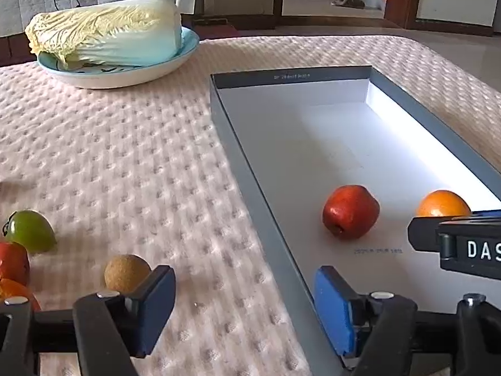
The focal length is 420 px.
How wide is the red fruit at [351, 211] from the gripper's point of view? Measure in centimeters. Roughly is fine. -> 3 centimeters
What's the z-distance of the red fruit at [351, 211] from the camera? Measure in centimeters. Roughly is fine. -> 25 centimeters
